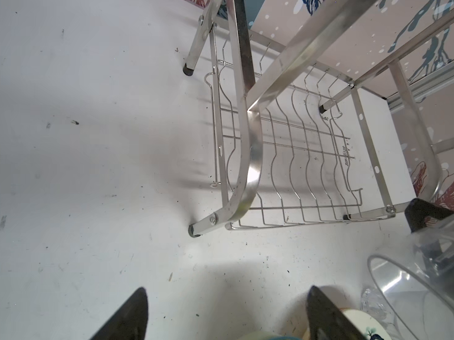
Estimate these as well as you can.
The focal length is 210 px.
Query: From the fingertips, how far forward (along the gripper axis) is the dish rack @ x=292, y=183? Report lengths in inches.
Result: 10.2
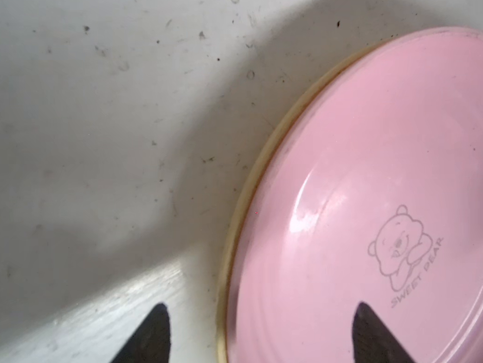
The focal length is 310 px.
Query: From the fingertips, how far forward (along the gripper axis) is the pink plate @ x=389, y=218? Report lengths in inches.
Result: 2.4
